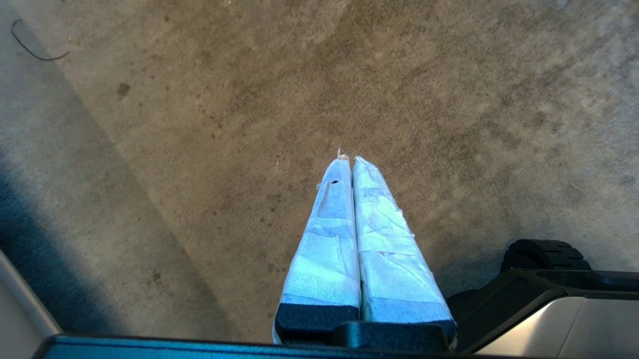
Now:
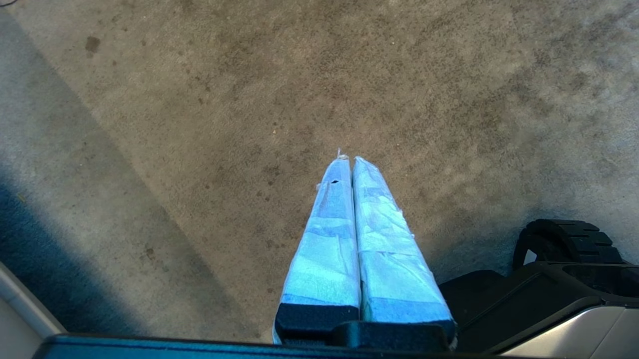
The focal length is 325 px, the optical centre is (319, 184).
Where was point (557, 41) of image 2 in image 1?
[517, 86]
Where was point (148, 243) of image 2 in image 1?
[155, 268]
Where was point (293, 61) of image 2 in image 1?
[295, 103]
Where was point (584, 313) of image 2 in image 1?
[550, 304]
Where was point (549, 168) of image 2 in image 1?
[523, 194]
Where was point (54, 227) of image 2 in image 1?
[68, 252]
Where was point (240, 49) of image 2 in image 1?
[250, 92]
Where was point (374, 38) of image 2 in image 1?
[363, 83]
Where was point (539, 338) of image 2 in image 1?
[512, 332]
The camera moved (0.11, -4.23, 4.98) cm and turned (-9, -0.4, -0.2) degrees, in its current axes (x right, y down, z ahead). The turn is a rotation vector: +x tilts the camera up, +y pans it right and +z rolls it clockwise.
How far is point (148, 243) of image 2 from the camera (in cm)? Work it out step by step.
In image 1: (155, 268)
Lens distortion: small
Without the rotation = (155, 268) rotated by (9, 0.4, 0.2) degrees = (162, 215)
Shift in y = 215 - 243 = -28 px
Pixels from centre = 215 - 184 = 31 px
Depth = (focal length * move down - pixels from centre * move ahead) / shift = (325 * (-4.23) - 31 * 4.98) / (-28) = (-1374.75 - 154.38) / (-28) = -1529.13 / (-28) = 54.6 cm
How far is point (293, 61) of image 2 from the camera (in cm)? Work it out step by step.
In image 1: (295, 103)
Lens distortion: small
Without the rotation = (295, 103) rotated by (9, 0.4, 0.2) degrees = (296, 46)
Shift in y = 46 - 61 = -15 px
Pixels from centre = 46 - 184 = -138 px
Depth = (focal length * move down - pixels from centre * move ahead) / shift = (325 * (-4.23) - (-138) * 4.98) / (-15) = (-1374.75 - (-687.24)) / (-15) = -687.51 / (-15) = 45.8 cm
